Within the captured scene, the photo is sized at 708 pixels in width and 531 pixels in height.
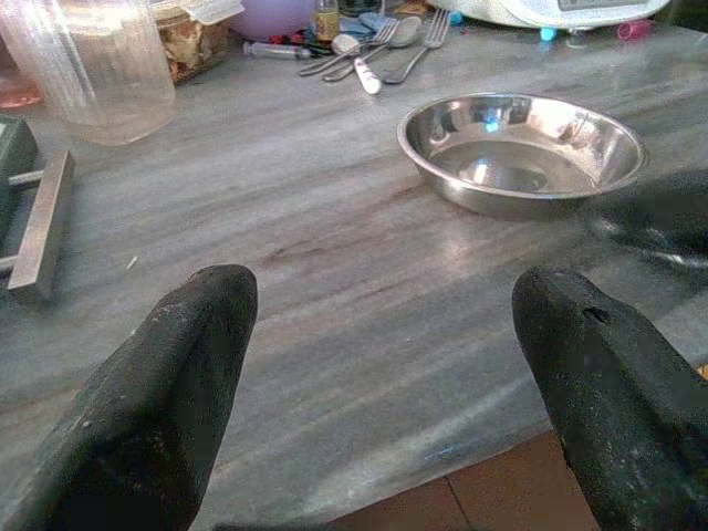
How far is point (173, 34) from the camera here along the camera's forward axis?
392 millimetres

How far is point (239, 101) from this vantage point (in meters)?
0.381

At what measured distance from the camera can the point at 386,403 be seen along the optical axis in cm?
15.6

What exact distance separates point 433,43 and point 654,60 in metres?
0.217

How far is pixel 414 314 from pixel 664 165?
8.02 inches

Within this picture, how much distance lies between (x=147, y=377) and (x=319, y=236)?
6.83 inches

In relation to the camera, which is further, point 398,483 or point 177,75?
point 177,75

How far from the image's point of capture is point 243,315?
0.094m

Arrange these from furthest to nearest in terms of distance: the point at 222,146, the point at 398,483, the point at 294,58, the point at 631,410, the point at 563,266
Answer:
the point at 294,58
the point at 222,146
the point at 563,266
the point at 398,483
the point at 631,410

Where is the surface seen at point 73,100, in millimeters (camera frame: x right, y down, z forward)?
(-193, -111, 302)

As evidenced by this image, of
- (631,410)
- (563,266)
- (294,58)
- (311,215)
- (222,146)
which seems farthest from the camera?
(294,58)

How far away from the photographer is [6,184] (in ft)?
0.845

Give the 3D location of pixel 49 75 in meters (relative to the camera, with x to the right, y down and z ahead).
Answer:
(-0.203, -0.124, 0.294)

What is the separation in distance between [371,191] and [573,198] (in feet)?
0.353

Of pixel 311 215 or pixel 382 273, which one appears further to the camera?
pixel 311 215

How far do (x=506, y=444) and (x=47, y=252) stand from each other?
8.46 inches

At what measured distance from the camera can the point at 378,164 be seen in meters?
0.286

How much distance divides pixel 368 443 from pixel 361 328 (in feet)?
0.161

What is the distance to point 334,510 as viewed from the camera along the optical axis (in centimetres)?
13.2

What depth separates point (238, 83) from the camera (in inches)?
16.24

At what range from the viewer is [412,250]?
0.720 ft

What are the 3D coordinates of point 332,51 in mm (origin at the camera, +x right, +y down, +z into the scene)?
(-27, -225, 473)

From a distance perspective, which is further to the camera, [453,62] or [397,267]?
[453,62]
